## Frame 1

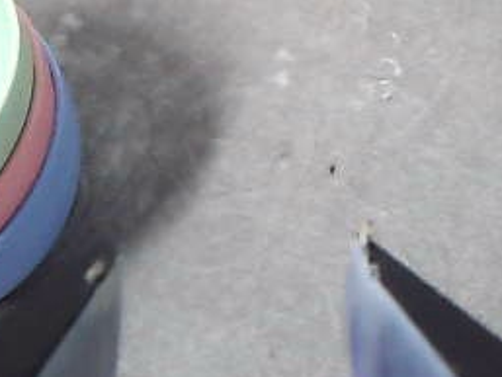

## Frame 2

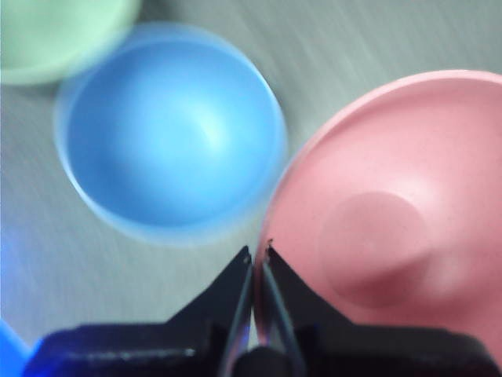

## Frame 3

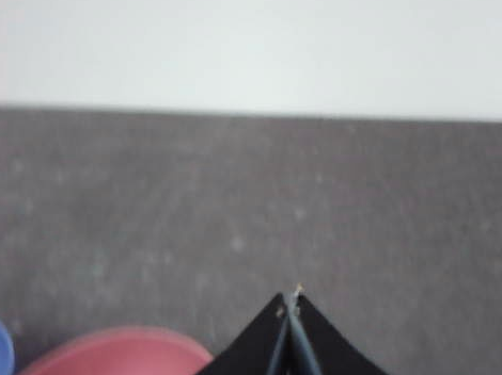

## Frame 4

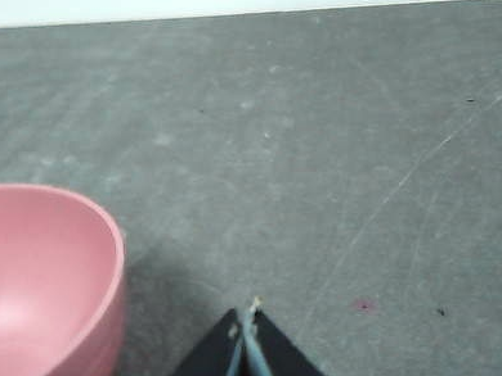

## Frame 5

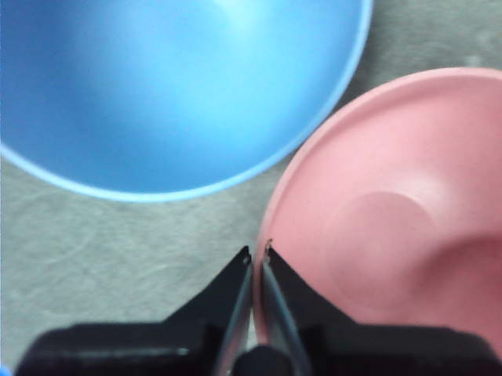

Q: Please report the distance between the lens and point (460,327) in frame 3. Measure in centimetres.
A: 41.2 centimeters.
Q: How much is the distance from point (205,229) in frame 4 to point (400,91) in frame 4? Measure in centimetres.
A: 24.0 centimeters.
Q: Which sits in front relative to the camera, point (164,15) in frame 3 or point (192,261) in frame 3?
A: Point (192,261) in frame 3.
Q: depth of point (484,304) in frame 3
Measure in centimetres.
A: 43.2 centimeters.
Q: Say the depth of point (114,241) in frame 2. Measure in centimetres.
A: 28.9 centimeters.
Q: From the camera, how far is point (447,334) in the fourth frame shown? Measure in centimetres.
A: 27.5 centimeters.
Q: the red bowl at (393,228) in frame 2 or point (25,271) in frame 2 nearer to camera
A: The red bowl at (393,228) in frame 2.
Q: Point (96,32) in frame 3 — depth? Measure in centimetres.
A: 79.4 centimeters.
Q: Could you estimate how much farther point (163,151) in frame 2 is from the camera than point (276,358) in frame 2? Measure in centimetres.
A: 23.1 centimeters.
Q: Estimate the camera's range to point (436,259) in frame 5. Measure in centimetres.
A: 17.2 centimeters.
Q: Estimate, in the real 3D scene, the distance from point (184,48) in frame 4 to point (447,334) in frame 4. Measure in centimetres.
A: 48.0 centimeters.
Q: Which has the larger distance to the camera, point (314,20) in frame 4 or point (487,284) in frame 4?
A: Point (314,20) in frame 4.
